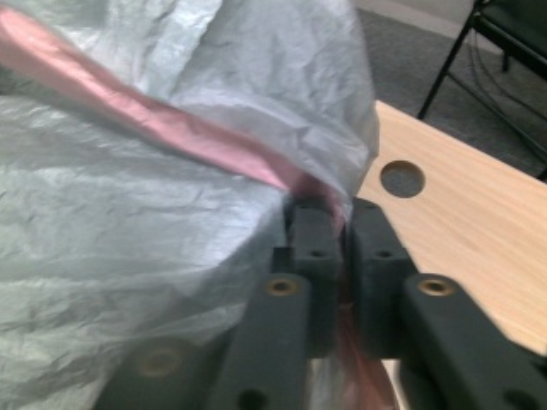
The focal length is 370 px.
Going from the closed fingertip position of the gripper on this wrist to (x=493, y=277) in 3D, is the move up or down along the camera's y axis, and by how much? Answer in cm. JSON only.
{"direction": "down", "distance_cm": 6.4}

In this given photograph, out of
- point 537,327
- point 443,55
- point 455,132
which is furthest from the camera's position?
point 443,55

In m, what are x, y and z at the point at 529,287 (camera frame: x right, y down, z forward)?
(0.243, 0.079, 0.333)

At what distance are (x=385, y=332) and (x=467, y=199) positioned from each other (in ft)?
1.194

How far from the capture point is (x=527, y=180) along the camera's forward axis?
1.272 ft

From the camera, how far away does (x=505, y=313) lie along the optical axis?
32.5cm

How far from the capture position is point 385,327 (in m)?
0.074

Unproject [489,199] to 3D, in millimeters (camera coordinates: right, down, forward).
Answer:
(233, -6, 382)

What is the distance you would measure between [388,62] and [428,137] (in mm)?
1134

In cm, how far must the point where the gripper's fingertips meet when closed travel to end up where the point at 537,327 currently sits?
31.8

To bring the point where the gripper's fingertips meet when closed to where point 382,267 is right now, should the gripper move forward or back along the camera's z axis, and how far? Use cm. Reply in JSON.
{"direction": "back", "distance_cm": 3.8}

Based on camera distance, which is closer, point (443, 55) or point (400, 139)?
point (400, 139)

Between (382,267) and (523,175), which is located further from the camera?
(523,175)

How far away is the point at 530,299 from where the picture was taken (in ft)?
1.075

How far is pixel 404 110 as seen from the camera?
4.240ft

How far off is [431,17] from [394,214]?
1.491m

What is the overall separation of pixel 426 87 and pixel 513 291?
117.5 cm

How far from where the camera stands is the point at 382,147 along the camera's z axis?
428mm

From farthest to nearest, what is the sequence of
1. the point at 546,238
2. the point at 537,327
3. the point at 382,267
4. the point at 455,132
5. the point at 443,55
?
the point at 443,55 → the point at 455,132 → the point at 546,238 → the point at 537,327 → the point at 382,267

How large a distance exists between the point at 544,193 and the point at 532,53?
66.6 cm

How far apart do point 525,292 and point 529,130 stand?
1127 mm

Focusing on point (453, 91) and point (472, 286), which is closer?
point (472, 286)

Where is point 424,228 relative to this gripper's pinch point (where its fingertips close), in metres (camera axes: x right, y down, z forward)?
(0.139, 0.018, 0.263)

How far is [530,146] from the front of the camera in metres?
1.163

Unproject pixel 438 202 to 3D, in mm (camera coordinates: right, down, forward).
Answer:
(177, -3, 387)

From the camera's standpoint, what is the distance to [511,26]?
867 millimetres

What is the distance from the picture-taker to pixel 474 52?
4.591ft
